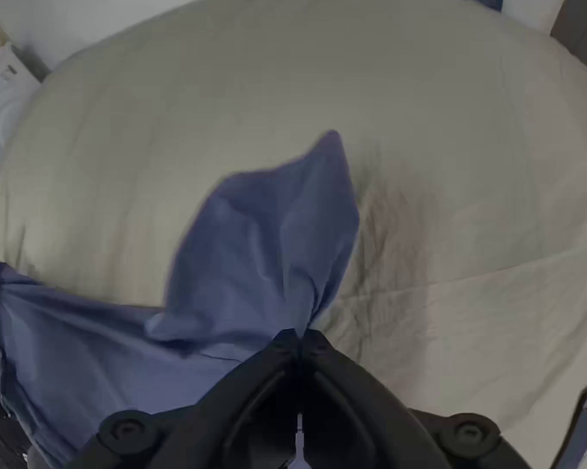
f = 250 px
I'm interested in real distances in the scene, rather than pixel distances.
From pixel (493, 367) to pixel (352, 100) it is 29 cm.
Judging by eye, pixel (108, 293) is 20 cm from the camera.
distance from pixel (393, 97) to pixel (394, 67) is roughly 6 cm
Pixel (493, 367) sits 14 cm from the camera.
